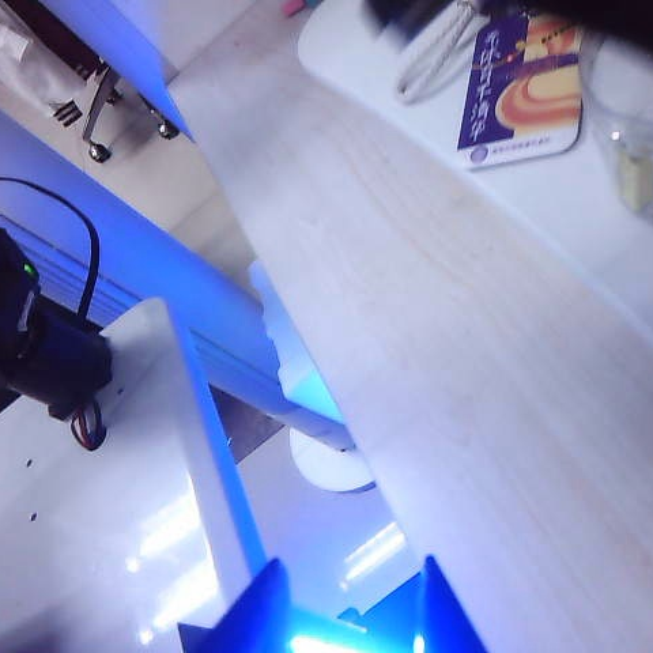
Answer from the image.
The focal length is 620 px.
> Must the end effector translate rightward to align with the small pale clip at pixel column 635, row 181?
Yes.
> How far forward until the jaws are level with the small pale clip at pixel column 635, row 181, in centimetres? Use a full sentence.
Depth-wise, along the approach, the small pale clip at pixel column 635, row 181 lies in front of the fingers by 22.3 centimetres.
